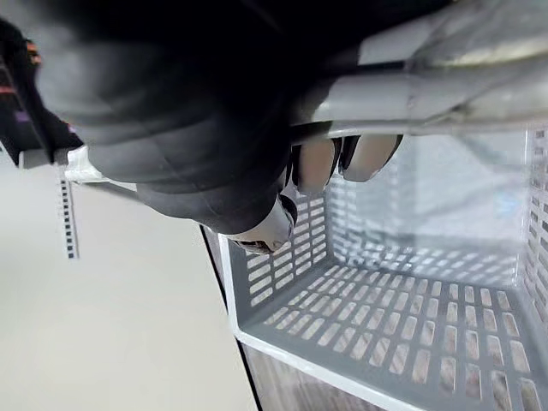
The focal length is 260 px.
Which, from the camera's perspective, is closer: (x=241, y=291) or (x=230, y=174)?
(x=230, y=174)

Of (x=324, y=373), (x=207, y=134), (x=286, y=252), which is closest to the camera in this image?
(x=207, y=134)

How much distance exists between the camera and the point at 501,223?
0.27 meters

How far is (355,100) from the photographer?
0.06 metres

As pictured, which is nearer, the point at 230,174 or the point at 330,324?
the point at 230,174

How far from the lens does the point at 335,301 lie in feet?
1.06

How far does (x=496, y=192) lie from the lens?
10.33 inches

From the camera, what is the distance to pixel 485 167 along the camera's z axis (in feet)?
0.85

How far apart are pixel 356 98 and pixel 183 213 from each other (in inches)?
2.12

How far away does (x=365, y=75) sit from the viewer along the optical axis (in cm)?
6.1

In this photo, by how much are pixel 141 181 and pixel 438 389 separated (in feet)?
0.84

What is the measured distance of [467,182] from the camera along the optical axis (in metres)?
0.27

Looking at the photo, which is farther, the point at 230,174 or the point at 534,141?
the point at 534,141

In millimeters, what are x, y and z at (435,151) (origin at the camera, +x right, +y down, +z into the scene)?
(182, -70, 285)

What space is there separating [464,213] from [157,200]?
0.32 meters

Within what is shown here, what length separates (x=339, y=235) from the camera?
1.241ft

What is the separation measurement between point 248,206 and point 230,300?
0.743ft

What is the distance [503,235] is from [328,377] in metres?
0.23

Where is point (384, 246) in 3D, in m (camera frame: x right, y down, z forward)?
(0.155, 0.041, 0.345)

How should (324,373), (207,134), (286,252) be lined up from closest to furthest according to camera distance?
1. (207,134)
2. (324,373)
3. (286,252)

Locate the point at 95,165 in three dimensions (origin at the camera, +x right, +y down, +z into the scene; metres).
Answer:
(-0.040, -0.011, 0.061)

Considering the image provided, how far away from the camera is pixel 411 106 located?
60mm

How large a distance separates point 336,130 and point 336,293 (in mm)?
300
